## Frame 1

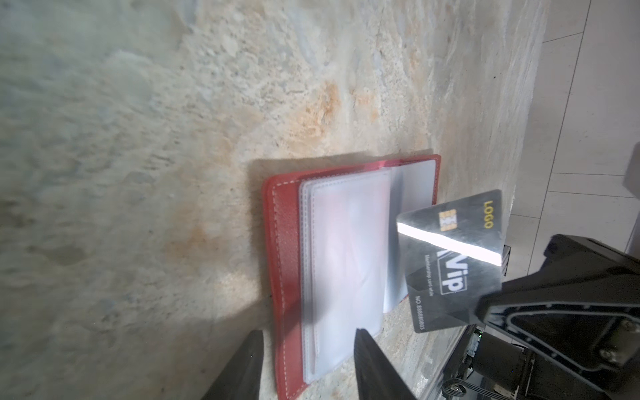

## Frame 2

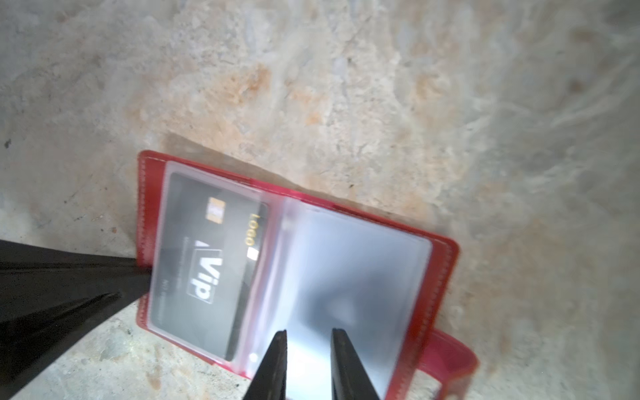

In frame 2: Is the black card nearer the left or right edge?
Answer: left
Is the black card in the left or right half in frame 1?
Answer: right
